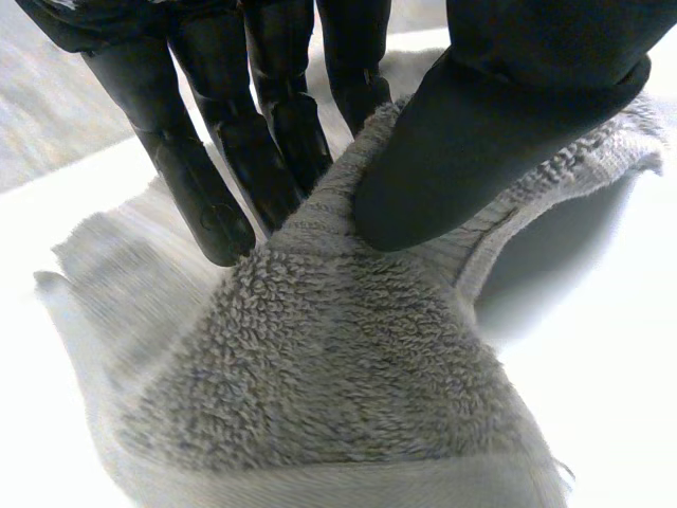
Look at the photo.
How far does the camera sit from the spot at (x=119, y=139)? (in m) 0.661 m
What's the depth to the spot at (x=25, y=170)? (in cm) 59.5 cm
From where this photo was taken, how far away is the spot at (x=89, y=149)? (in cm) 64.1 cm
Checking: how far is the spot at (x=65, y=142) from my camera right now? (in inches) 24.3 in
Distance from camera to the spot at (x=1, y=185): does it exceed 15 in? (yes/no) yes
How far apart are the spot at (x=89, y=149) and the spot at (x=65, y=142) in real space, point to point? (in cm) 3.3 cm
